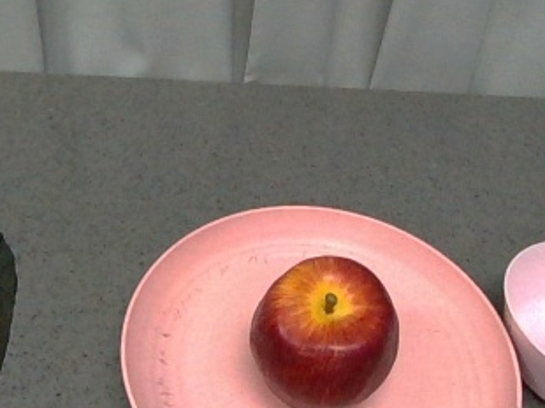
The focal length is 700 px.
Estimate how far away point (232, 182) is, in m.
0.57
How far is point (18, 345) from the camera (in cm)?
42.5
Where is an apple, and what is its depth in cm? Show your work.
Pixel: (324, 324)
Endpoints: (292, 268), (359, 402)
Size in the image = √((359 − 292)² + (402 − 268)²) = 150 px
Actual size ≈ 7.5 cm
Depth = focal length × actual size ÷ size in the image = 700 × 7.5 ÷ 150 = 35.0 cm
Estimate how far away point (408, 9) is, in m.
0.65
